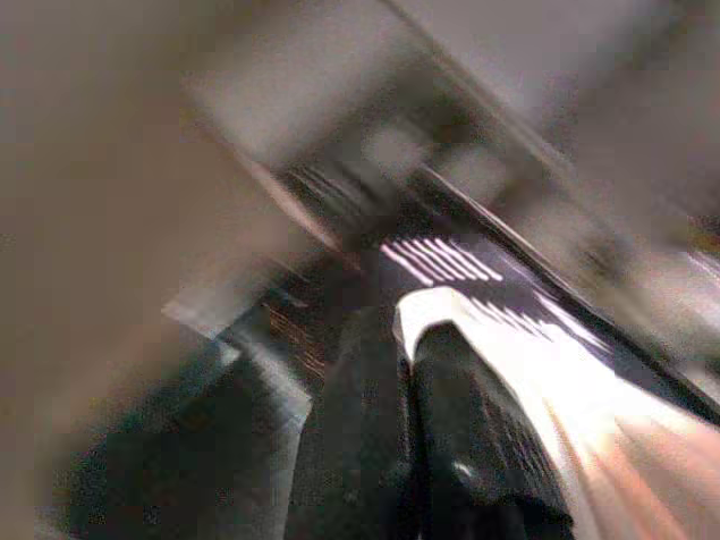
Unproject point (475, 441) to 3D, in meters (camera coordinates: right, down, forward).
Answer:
(0.015, 0.022, 0.059)

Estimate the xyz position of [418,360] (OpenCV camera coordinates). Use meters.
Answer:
(0.010, 0.015, 0.074)

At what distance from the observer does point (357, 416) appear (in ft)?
0.200

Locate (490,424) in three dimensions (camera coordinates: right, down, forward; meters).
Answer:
(0.018, 0.021, 0.062)

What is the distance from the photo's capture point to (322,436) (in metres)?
0.062

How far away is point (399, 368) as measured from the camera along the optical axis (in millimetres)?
71

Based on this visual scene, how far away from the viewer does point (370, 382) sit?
6.6 cm

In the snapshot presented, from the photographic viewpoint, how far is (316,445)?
0.204ft

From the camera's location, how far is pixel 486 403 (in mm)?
64

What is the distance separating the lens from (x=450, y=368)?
6.9 cm

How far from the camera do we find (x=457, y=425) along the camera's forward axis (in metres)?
0.061

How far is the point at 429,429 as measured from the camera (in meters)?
0.062
